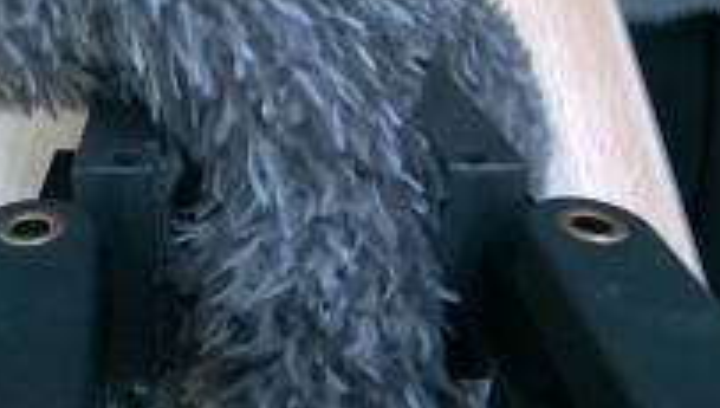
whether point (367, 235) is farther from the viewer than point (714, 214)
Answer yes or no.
No
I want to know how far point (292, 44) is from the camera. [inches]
3.2
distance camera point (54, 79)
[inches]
3.4
